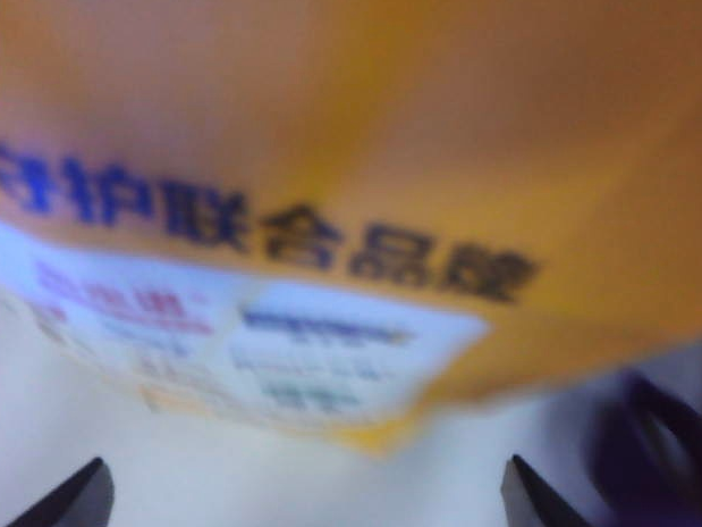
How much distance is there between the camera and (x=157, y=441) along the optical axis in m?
0.22

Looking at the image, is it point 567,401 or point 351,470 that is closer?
point 351,470

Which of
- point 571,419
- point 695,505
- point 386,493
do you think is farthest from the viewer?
point 571,419

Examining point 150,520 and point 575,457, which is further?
point 575,457

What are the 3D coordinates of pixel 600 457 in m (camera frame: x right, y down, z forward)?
(0.117, 0.090, 0.241)

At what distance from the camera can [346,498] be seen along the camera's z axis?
22.5 centimetres

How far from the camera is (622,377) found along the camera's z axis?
267mm

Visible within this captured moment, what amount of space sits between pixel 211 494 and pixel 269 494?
0.02 metres

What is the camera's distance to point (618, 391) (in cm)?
25.2

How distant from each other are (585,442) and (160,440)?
199 millimetres

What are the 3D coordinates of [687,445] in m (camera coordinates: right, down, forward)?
(0.144, 0.078, 0.220)

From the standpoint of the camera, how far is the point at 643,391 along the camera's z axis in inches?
9.33

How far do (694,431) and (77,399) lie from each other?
268 millimetres

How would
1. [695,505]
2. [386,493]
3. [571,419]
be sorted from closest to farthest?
[695,505] < [386,493] < [571,419]

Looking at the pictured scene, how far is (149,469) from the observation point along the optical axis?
0.22 metres

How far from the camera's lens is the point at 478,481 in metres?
0.24

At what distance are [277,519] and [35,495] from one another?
0.10m

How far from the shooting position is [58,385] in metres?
0.23

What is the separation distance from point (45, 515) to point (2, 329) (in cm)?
19.3

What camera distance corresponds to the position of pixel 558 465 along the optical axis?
24.5cm

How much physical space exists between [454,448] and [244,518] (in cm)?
9.8

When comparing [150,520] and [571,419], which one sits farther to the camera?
[571,419]

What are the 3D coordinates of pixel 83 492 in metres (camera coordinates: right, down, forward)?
(-0.043, 0.036, 0.083)
